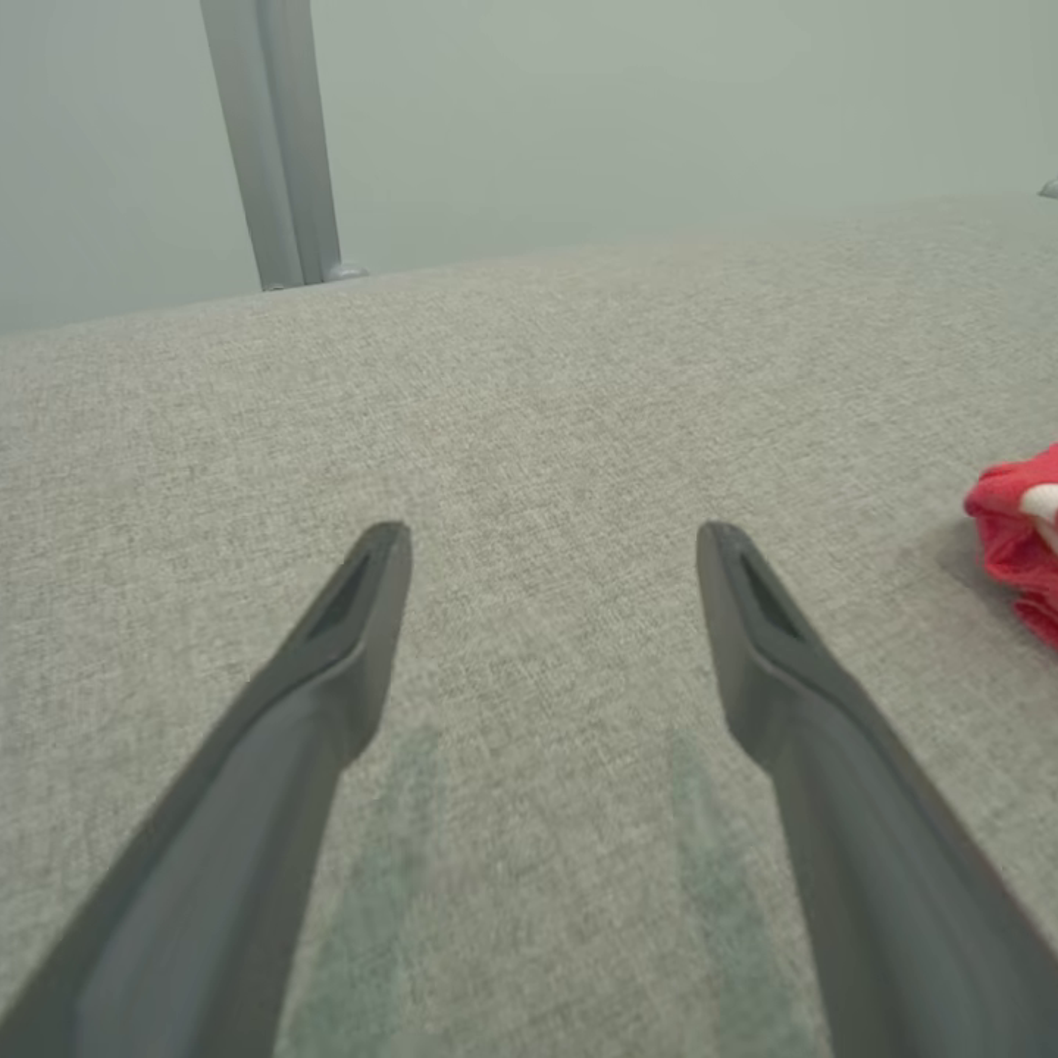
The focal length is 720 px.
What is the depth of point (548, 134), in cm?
58.1
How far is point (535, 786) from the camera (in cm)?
11.9
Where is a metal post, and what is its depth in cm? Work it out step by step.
Position in the image: (276, 149)
Opposite edges: (230, 147), (323, 130)
Size in pixels = √((323 - 230)² + (147 - 130)²) = 95 px
Actual size ≈ 6.6 cm
Depth = focal length · actual size / size in pixels = 720 · 6.6 / 95 = 50.0 cm
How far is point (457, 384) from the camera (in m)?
0.213
